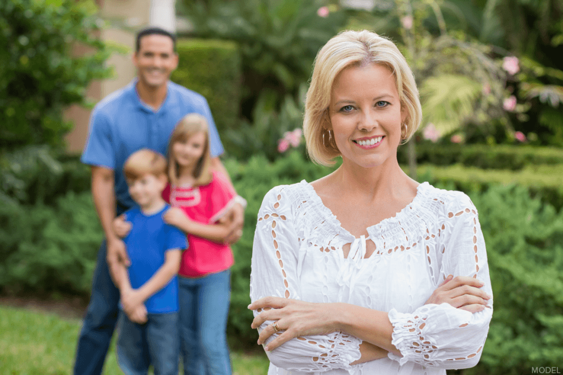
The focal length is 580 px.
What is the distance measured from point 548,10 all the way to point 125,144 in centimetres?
1005

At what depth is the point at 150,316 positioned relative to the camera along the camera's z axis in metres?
3.29

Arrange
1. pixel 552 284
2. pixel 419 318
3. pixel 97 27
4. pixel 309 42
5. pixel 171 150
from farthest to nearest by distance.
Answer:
pixel 309 42 > pixel 97 27 > pixel 552 284 > pixel 171 150 > pixel 419 318

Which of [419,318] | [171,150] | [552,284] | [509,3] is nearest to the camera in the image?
[419,318]

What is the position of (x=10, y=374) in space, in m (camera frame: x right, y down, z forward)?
(-2.18, 1.50, 4.64)

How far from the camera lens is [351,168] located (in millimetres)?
2033

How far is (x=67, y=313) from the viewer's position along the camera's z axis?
6.74m

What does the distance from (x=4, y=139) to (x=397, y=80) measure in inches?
216

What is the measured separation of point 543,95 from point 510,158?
7.04 ft

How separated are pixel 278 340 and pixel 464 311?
582mm

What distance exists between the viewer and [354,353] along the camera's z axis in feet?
6.00

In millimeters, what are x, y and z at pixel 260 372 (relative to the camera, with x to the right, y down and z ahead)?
(-176, 1544, 4828)

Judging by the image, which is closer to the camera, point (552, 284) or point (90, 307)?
point (90, 307)

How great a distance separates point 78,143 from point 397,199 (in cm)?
1200

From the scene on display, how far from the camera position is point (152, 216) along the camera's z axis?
3.31 meters

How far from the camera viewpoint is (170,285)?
10.8ft

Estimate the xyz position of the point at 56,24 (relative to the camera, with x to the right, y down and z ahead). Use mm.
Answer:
(-2295, -1668, 5918)

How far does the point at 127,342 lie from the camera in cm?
337

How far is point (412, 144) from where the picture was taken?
19.3 ft

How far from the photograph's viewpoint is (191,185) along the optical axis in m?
3.39

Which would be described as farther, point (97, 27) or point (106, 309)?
point (97, 27)

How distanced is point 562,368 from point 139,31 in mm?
3728

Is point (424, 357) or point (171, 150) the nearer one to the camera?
point (424, 357)
